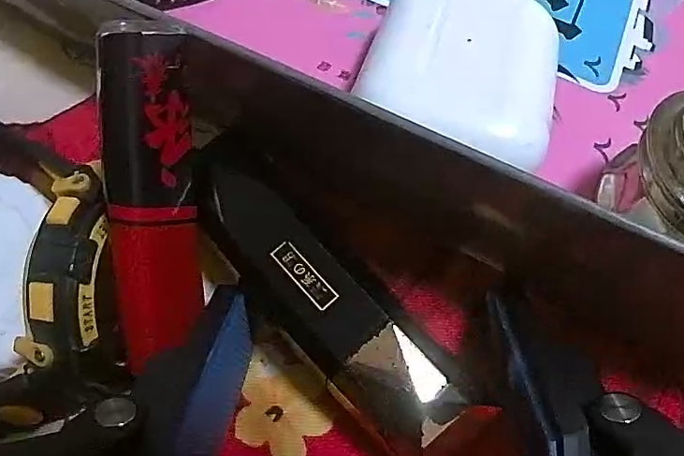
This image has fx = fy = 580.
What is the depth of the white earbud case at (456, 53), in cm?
13.2
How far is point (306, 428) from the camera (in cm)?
10.5
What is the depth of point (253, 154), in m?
0.12
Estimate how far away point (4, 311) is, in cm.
10.1
